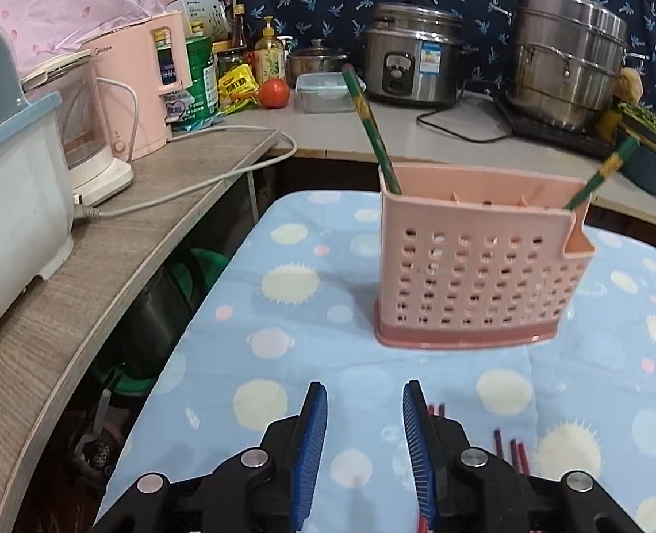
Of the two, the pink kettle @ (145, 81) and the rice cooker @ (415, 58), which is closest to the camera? pink kettle
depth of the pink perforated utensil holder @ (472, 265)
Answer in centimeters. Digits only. 23.9
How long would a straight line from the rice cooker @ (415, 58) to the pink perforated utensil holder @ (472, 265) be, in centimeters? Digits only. 64.1
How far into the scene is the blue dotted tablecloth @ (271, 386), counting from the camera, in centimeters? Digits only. 27.7
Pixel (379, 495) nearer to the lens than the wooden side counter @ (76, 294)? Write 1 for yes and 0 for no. 1
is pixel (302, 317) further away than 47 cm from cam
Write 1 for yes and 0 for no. 0
